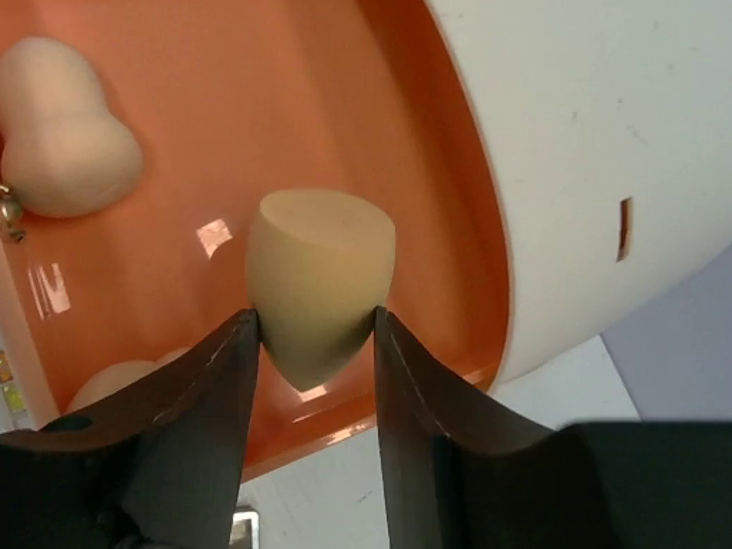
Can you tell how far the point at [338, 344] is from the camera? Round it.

Approximately 14 cm.

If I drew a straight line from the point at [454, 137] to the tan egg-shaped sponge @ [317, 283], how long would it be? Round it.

It comes to 12 cm.

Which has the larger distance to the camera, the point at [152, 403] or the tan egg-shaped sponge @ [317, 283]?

The tan egg-shaped sponge @ [317, 283] is more distant.

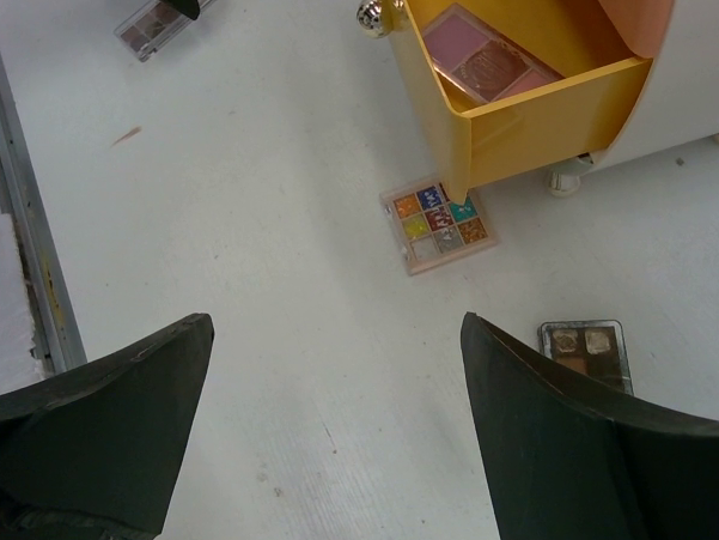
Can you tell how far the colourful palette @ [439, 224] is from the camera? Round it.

Approximately 36 cm.

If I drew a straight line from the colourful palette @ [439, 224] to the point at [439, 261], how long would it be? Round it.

It comes to 3 cm.

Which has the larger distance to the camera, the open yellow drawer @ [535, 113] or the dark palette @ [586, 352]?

The dark palette is more distant.

